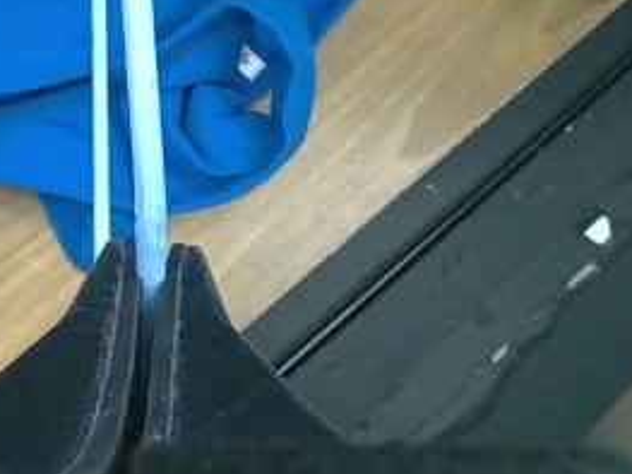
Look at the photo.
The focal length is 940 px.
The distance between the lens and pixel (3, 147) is 38.0 cm.
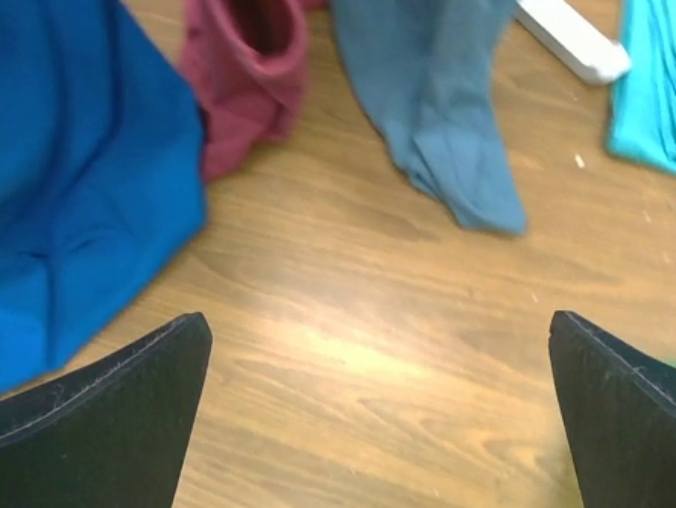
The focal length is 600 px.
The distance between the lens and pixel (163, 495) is 12.6 cm.
